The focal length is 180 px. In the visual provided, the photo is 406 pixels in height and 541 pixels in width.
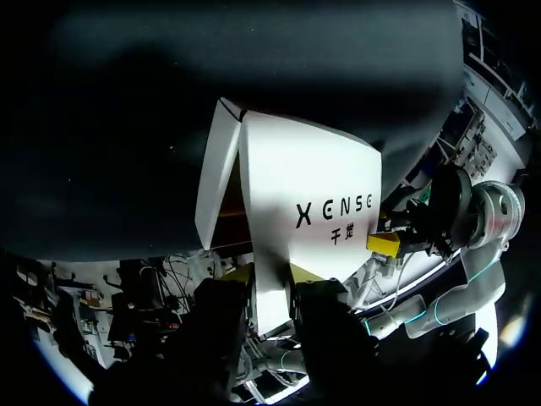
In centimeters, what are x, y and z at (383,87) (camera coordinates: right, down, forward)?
(13.9, -13.9, 15.9)

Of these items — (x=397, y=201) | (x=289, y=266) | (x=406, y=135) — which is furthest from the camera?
(x=397, y=201)

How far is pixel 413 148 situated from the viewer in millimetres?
374

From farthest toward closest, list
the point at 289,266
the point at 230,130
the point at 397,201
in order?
1. the point at 397,201
2. the point at 289,266
3. the point at 230,130

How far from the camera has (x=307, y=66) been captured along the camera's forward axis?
0.113 metres

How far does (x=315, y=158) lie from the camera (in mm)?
119

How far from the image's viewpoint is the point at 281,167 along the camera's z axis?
103 mm

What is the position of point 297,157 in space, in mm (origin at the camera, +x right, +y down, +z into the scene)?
(16, -25, 108)

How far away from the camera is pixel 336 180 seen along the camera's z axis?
148 millimetres

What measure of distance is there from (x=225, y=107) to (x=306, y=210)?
0.296 ft

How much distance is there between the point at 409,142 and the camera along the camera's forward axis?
32.7 cm

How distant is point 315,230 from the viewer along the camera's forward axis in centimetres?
14.5

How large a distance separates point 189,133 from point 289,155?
7.6 cm

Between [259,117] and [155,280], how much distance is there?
1.610m

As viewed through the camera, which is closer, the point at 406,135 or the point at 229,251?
the point at 406,135

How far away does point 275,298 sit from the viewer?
12.6 centimetres

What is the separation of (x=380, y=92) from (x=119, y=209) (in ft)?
1.054

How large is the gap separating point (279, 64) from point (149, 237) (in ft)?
0.737

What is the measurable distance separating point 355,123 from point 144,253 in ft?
1.085

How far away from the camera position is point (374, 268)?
123.8 centimetres

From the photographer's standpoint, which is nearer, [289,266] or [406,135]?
[289,266]

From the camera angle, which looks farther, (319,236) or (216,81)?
(319,236)

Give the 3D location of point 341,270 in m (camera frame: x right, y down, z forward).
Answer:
(0.091, 0.094, 0.208)
